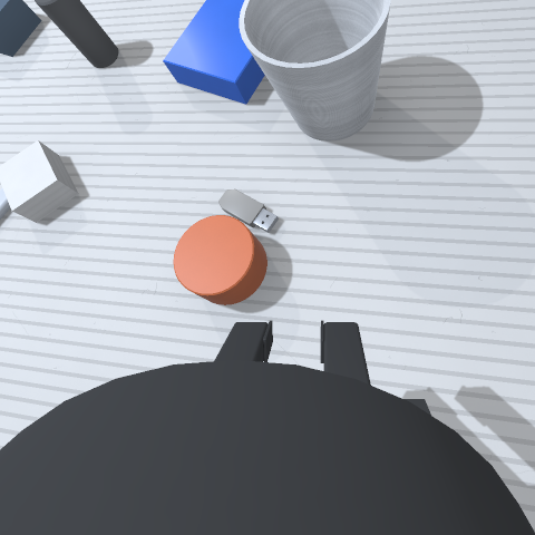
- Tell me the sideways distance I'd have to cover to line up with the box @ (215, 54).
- Looks like 69 mm left.
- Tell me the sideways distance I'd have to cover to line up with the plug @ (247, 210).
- Looks like 40 mm left.
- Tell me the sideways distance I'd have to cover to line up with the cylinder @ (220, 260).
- Looks like 50 mm left.
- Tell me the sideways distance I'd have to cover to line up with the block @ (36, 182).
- Looks like 196 mm left.
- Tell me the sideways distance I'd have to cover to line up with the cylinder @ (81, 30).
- Looks like 178 mm left.
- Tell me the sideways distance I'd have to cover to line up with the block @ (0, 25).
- Looks like 276 mm left.
